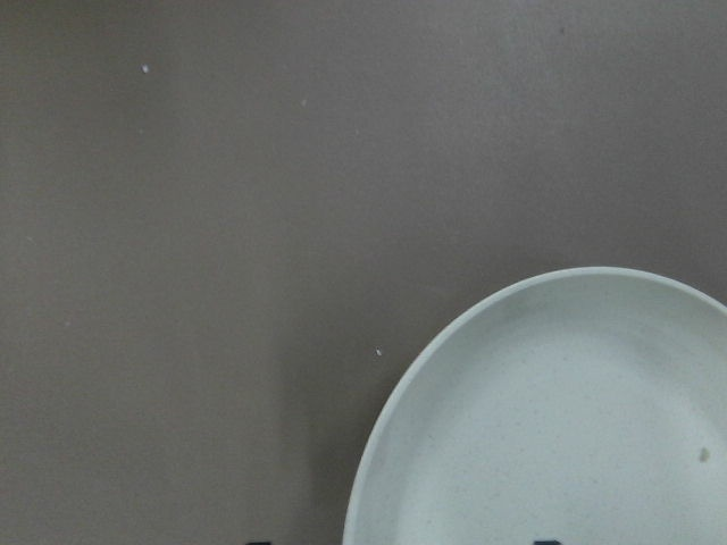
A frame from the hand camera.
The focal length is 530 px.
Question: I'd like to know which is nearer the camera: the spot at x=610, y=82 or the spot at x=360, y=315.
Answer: The spot at x=360, y=315

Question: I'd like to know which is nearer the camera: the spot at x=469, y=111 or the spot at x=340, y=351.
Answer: The spot at x=340, y=351

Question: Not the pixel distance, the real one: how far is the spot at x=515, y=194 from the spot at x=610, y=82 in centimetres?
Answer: Roughly 8.1 cm

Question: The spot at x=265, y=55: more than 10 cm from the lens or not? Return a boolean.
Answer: True

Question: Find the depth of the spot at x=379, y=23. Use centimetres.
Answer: Roughly 23.0 cm

